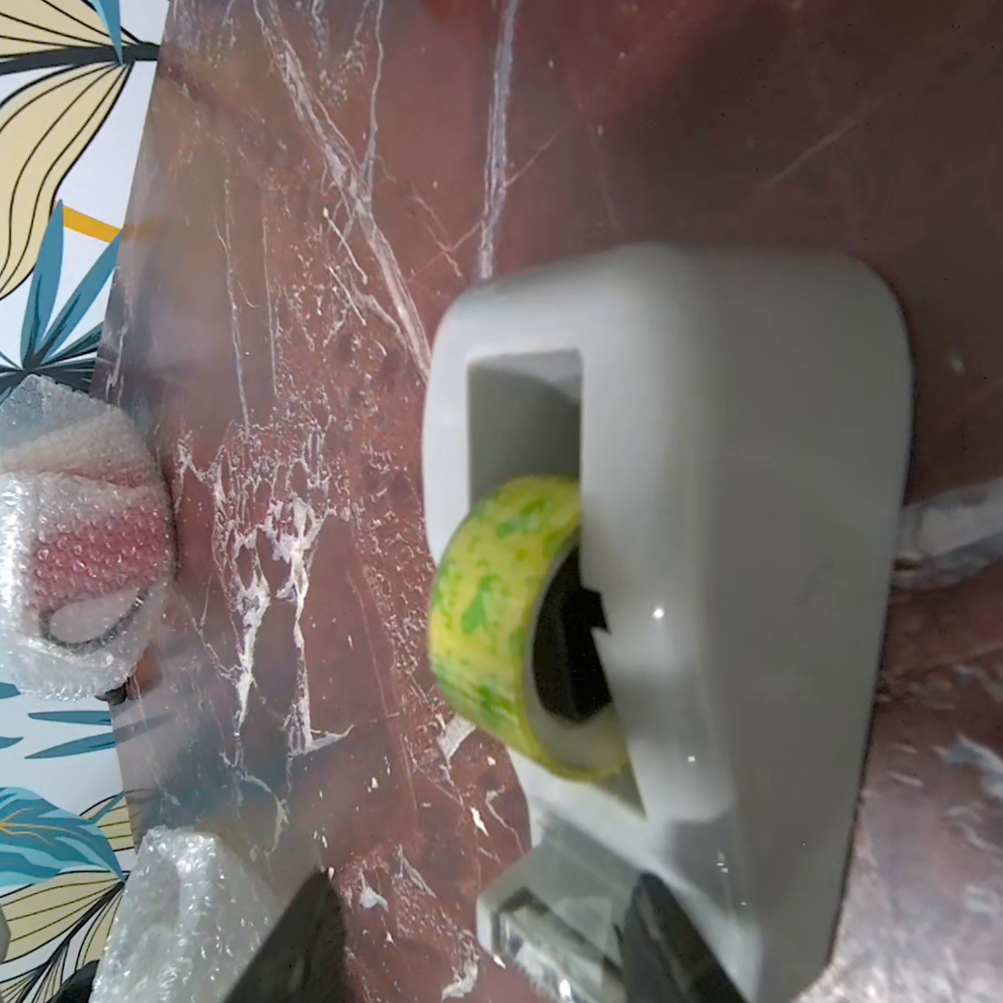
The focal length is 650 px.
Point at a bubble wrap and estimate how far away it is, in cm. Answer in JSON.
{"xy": [71, 506], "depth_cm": 37.5}
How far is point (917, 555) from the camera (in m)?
0.097
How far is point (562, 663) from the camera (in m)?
0.085
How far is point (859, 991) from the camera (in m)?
0.112
